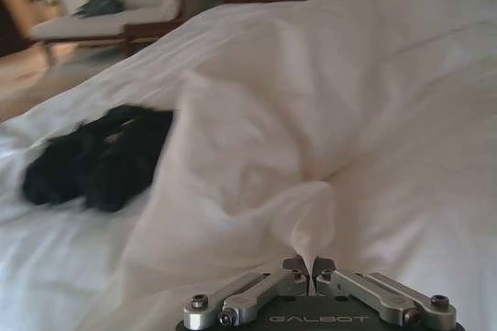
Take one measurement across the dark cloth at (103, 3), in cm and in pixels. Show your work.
Actual span ~ 43.6 cm
Edges: (79, 7), (123, 1)
Span in pixels = sqrt((123 - 79)**2 + (7 - 1)**2) = 44 px
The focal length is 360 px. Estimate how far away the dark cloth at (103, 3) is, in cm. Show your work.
Depth = focal length * actual span / span in pixels = 360 * 43.6 / 44 = 356.7 cm
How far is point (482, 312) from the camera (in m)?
0.309
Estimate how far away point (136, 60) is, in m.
1.156
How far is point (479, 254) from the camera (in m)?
0.326
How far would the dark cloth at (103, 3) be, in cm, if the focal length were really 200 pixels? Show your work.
Depth = focal length * actual span / span in pixels = 200 * 43.6 / 44 = 198.2 cm
